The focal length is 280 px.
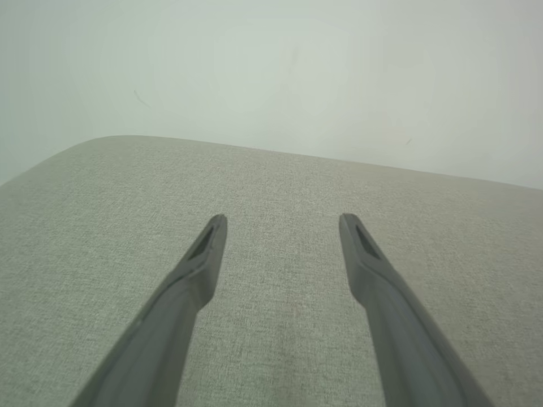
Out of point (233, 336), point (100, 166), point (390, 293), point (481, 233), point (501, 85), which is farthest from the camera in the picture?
point (501, 85)

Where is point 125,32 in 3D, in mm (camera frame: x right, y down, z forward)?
(-282, -332, 537)

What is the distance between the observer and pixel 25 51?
56.4 cm

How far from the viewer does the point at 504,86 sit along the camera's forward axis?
1.726ft

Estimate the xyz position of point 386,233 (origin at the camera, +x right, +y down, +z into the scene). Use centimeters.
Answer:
(11.6, 3.0, 27.4)

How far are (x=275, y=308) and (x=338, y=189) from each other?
193 mm

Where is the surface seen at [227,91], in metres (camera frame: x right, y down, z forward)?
(-0.093, -0.232, 0.581)

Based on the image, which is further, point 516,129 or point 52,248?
point 516,129

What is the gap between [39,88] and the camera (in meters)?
0.600

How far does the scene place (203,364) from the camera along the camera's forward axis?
167 millimetres

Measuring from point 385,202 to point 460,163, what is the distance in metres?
0.423

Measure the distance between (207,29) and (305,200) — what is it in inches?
16.51

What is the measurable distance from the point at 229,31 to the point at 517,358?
0.611 m

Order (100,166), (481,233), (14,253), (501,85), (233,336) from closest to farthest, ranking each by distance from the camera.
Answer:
(233,336) < (14,253) < (481,233) < (100,166) < (501,85)

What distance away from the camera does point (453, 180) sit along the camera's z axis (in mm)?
418

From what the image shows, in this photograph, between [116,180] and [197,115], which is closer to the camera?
[116,180]

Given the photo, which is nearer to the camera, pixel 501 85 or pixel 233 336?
pixel 233 336

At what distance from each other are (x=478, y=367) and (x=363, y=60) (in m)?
0.529

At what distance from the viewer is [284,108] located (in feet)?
1.937

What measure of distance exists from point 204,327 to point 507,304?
243 millimetres

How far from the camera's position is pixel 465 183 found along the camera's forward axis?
41.1 centimetres

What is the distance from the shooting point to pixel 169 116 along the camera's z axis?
0.615 meters

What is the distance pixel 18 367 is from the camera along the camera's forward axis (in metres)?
0.157
